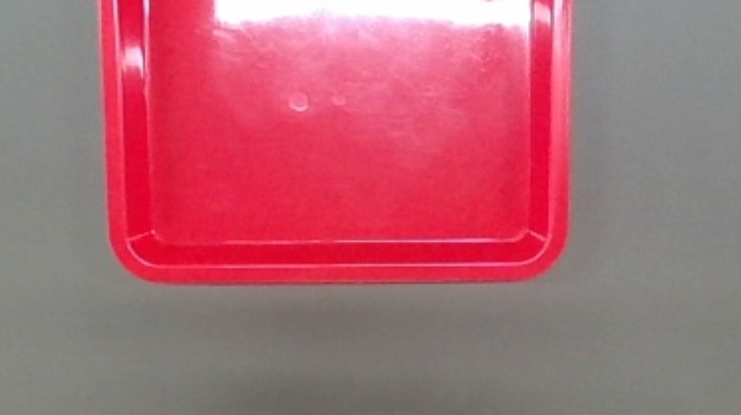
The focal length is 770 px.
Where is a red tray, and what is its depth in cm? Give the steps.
Position in the image: (334, 98)
Edges: (104, 96), (571, 96)
Span in the image = 571 − 104 = 467 px
Real span ≈ 33.8 cm
Distance = focal length × real span ÷ span in the image = 770 × 33.8 ÷ 467 = 55.7 cm
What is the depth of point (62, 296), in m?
0.60
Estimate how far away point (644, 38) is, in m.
0.58
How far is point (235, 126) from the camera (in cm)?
58.5
